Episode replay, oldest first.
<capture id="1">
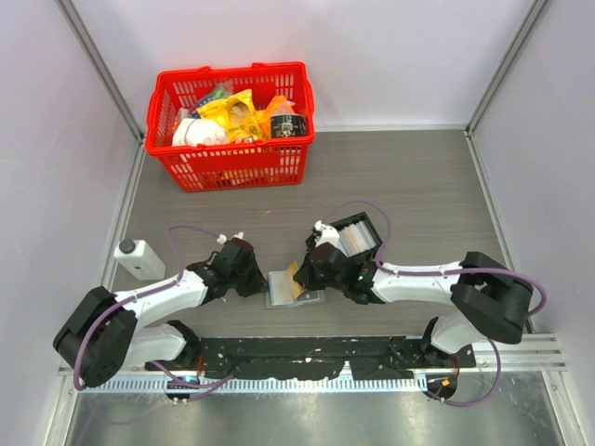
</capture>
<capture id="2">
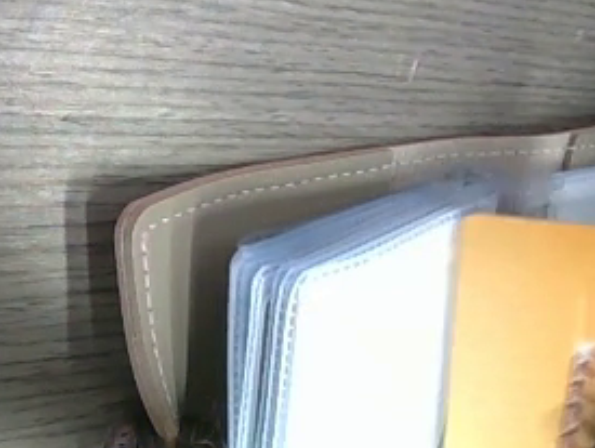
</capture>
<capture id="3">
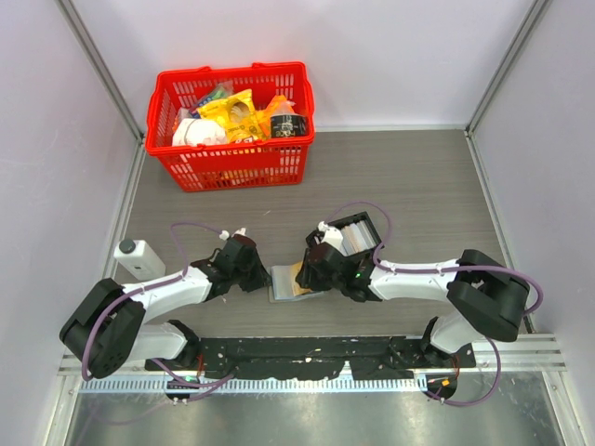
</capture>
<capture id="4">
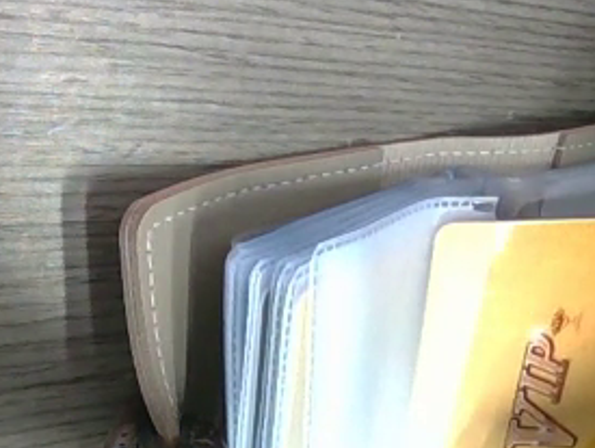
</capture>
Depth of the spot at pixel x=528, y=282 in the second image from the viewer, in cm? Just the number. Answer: 15.2
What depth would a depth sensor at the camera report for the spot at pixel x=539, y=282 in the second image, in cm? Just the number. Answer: 15.1
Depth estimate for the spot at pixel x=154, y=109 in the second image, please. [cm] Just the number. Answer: 12.6
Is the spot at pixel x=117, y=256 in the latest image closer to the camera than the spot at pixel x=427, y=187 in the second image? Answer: Yes
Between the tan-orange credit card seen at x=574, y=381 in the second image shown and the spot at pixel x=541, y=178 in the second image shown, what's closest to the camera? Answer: tan-orange credit card seen at x=574, y=381 in the second image shown
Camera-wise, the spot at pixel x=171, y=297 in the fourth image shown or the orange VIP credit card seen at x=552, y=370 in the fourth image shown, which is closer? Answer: spot at pixel x=171, y=297 in the fourth image shown
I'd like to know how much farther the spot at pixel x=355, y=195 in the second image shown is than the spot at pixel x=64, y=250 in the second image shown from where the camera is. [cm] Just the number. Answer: 2.9
